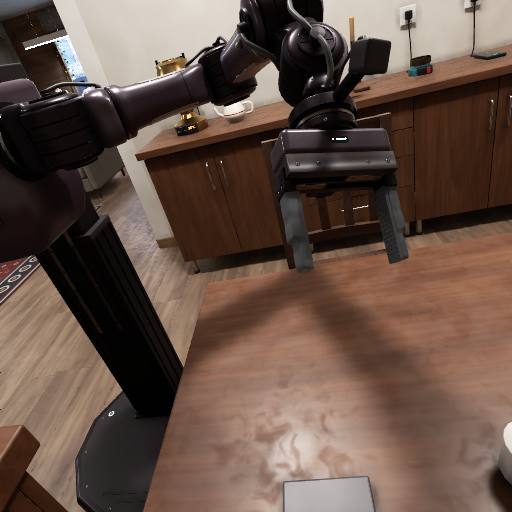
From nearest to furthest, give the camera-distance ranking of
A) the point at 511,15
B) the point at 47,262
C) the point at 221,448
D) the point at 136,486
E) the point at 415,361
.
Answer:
the point at 221,448
the point at 415,361
the point at 47,262
the point at 136,486
the point at 511,15

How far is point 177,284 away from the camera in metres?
2.336

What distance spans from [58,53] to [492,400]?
31.728ft

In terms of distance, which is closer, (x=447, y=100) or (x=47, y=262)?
(x=47, y=262)

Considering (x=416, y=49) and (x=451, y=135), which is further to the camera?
(x=416, y=49)

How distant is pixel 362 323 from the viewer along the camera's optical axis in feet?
2.057

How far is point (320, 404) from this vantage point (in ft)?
1.689

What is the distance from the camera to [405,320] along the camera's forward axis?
0.609 metres

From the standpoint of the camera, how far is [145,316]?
102.9 centimetres

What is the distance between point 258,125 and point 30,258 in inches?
104.24

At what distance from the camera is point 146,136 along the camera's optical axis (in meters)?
2.396

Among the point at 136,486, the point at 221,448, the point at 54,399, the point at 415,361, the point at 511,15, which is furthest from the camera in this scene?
the point at 511,15

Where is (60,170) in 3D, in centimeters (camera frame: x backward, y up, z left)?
(-67.9, 16.0, 36.5)

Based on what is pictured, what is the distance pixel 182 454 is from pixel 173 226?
177.5 centimetres

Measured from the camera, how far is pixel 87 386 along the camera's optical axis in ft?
5.730

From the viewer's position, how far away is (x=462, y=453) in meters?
0.419

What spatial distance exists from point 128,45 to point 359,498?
7.996ft

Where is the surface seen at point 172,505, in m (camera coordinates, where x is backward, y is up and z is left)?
(-0.447, -0.306, 0.103)

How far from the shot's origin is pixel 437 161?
1884 mm

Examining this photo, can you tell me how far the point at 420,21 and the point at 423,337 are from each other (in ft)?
6.862

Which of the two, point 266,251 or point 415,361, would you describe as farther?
point 266,251

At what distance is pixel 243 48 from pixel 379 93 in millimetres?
1515

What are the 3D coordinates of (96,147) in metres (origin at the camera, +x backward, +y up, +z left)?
(-0.579, 0.173, 0.254)
